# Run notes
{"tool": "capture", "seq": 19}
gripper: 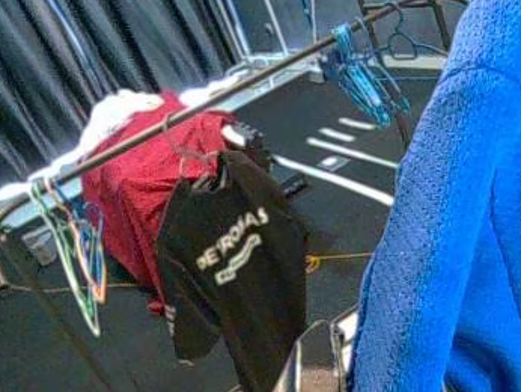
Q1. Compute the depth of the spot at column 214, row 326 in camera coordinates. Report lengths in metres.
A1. 1.139 metres.

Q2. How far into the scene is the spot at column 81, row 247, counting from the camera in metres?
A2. Roughly 1.023 metres from the viewpoint.

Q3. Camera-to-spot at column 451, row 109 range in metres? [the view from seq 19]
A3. Roughly 0.078 metres from the viewpoint.

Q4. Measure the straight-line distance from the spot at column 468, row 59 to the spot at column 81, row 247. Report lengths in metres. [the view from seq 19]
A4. Just about 0.999 metres.

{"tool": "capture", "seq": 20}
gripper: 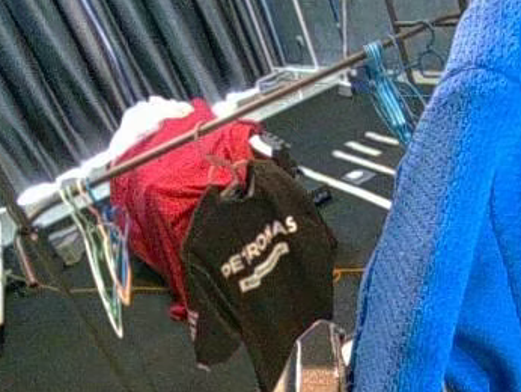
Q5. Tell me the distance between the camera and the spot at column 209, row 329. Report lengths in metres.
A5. Approximately 1.117 metres.

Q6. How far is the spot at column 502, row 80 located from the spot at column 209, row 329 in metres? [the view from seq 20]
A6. Roughly 1.077 metres.

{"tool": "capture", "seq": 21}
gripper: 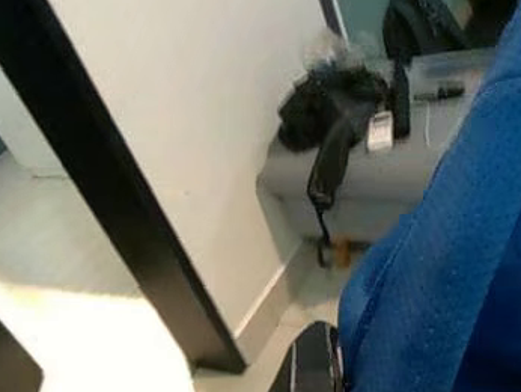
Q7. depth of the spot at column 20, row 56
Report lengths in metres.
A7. That's 0.960 metres.

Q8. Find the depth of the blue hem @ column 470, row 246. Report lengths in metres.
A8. Approximately 0.065 metres.

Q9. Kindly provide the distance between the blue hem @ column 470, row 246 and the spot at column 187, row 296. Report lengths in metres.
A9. Roughly 1.079 metres in a straight line.

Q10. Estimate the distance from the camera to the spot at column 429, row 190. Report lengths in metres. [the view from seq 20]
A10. Maybe 0.074 metres.

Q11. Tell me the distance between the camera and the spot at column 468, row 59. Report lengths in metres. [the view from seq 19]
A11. 0.082 metres or so.

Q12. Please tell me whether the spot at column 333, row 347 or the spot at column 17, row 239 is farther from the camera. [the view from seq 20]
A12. The more distant is the spot at column 17, row 239.

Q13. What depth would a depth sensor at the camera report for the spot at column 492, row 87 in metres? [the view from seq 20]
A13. The camera is 0.078 metres from the spot at column 492, row 87.

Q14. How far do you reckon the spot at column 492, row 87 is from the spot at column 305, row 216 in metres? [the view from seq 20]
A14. It's about 1.217 metres.

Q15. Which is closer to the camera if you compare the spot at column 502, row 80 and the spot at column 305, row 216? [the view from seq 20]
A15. The spot at column 502, row 80 is closer to the camera.

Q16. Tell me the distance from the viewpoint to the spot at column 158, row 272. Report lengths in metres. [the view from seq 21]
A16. Maybe 1.114 metres.

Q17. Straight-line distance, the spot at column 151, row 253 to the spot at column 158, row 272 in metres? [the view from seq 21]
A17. Roughly 0.041 metres.

